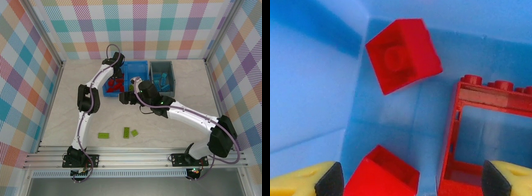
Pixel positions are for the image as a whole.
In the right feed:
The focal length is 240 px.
Operator: distance left right from fingers to the tilted red brick at (x=378, y=189)? Give it in centimetres.
Robot: 1.6 cm left
Operator: vertical gripper-frame offset to the tilted red brick at (x=378, y=189)? Give it in centimetres.
Robot: 2.5 cm down
Operator: Let me know the depth of the tilted red brick at (x=378, y=189). Give it in centimetres.
Robot: 11.6 cm
